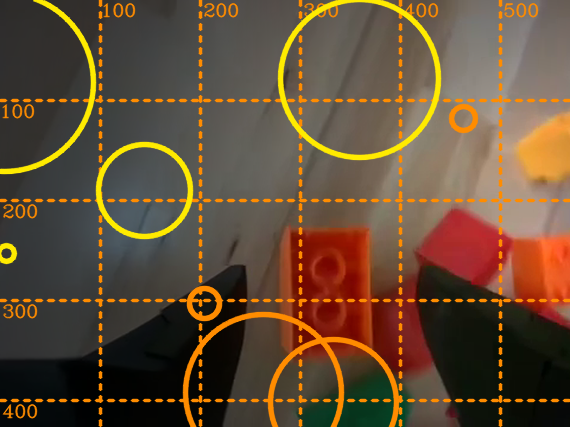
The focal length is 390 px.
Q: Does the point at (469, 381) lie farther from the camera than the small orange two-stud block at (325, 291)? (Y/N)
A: N
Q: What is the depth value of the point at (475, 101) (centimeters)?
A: Around 18.1 cm.
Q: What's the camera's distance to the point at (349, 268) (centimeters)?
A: 14.4 cm or so.
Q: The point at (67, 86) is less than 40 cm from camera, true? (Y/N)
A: Y
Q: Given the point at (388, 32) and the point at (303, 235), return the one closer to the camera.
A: The closer one is the point at (303, 235).
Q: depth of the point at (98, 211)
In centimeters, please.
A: About 14.7 cm from the camera.
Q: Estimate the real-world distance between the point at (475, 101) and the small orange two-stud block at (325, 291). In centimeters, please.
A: About 11.9 cm, straight-line.
